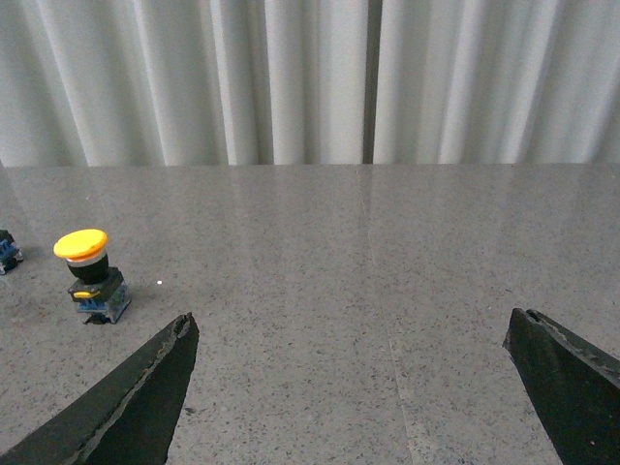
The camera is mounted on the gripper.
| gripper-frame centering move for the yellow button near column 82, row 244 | Left: 0.188 m and down: 0.087 m. |
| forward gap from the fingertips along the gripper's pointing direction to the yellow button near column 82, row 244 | 0.182 m. |
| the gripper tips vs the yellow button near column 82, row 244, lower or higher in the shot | Lower. |
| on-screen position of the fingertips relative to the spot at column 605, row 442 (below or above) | Above. |
